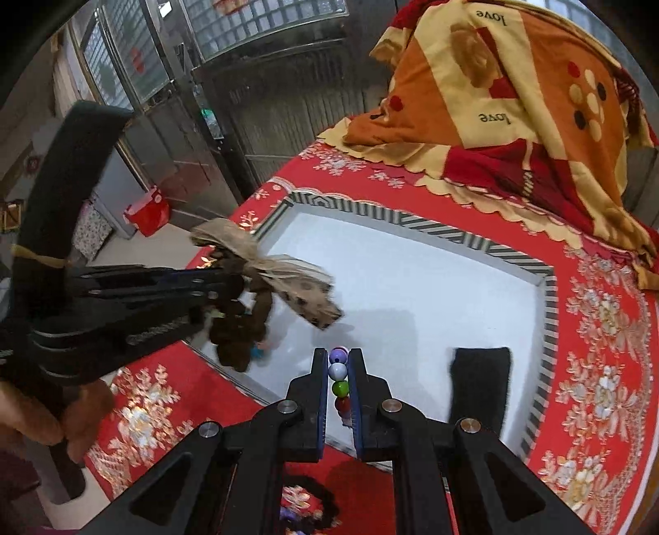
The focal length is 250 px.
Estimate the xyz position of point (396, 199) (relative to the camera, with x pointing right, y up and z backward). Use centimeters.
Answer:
(8.9, 12.7, -32.7)

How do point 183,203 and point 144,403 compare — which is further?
point 183,203

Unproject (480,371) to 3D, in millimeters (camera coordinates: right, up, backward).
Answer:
(115, -62, -168)

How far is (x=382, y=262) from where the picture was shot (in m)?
0.27

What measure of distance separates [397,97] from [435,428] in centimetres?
48.5

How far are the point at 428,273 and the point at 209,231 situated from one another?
0.696 ft

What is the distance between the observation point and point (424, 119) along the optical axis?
1.116 ft

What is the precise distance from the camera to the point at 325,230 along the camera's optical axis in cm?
31.0

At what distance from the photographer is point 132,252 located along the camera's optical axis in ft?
6.11

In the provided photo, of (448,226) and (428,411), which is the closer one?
(428,411)

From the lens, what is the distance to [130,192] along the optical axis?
1.81 metres

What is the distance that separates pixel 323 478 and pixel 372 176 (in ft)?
1.29

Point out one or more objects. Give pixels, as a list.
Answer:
- beaded bracelet (339, 371)

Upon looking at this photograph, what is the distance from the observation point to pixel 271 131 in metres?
0.81

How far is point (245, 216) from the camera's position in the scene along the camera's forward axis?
13.74 inches

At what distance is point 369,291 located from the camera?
255 mm

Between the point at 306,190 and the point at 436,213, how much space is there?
198 millimetres
